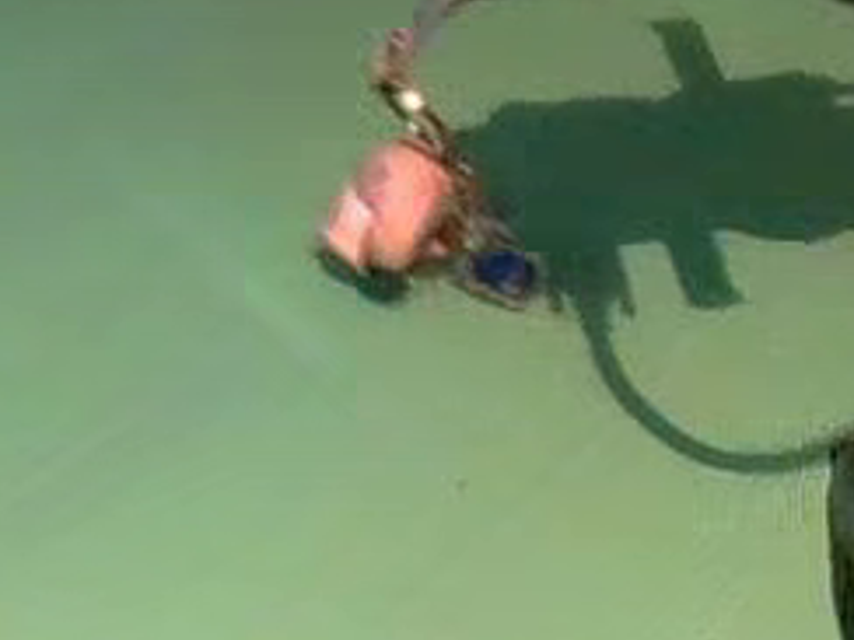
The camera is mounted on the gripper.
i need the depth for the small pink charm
I'd say 36.9 centimetres.
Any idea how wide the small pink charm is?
I'd estimate 2.8 centimetres.
